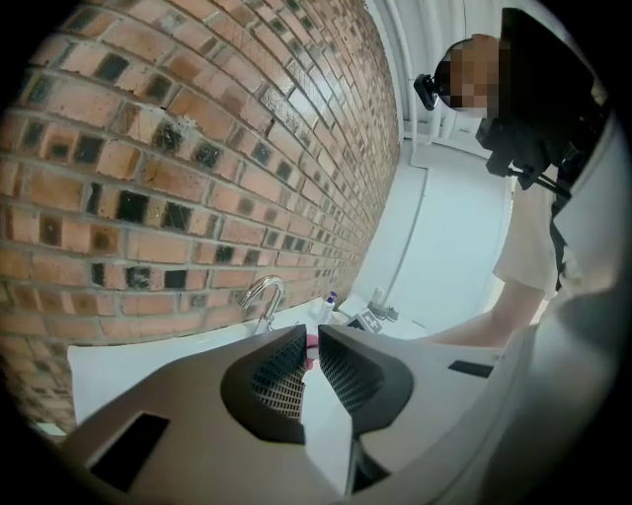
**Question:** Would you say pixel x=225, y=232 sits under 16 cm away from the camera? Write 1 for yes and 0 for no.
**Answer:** 0

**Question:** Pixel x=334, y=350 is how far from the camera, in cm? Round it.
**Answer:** 9

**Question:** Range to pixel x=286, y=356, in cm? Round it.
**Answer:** 8

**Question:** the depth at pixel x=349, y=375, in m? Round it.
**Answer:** 0.07

